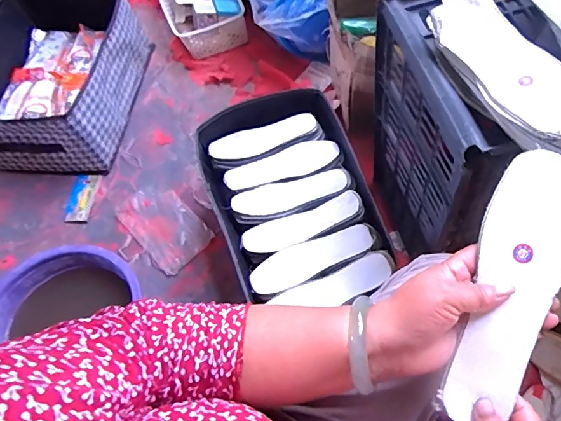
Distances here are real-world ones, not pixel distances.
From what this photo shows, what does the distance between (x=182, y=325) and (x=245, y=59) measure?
0.99 m

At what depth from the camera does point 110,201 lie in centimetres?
110.4

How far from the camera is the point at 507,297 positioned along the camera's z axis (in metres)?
0.31

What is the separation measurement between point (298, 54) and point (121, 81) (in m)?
0.43

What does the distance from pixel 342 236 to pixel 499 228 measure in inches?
17.50

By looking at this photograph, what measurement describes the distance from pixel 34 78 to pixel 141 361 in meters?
1.14

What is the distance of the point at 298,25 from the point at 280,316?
2.852ft

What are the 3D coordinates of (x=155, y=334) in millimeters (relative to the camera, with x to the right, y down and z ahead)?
(-92, 96, 348)

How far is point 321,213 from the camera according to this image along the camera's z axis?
0.81m

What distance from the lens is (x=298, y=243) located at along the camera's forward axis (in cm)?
77.2

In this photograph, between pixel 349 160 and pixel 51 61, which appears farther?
pixel 51 61

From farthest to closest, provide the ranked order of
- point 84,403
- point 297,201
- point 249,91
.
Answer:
point 249,91 > point 297,201 > point 84,403

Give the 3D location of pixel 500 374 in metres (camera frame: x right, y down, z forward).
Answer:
(0.168, 0.126, 0.300)

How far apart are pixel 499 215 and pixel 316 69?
0.93 m

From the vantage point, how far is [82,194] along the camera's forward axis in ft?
3.64

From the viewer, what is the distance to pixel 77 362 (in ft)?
0.94

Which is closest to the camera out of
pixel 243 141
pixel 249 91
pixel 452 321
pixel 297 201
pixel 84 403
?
pixel 84 403

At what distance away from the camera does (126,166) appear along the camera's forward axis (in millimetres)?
1134

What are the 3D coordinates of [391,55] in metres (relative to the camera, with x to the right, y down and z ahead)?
(0.165, -0.226, 0.628)

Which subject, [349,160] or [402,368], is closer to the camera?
[402,368]

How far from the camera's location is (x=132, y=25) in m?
1.19

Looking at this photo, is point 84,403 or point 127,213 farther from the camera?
point 127,213

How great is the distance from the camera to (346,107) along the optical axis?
3.387 feet
